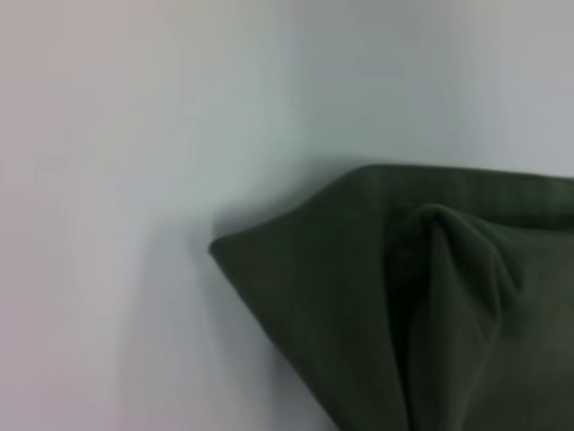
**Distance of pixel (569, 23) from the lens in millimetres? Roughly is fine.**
337

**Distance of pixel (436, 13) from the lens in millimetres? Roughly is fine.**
286

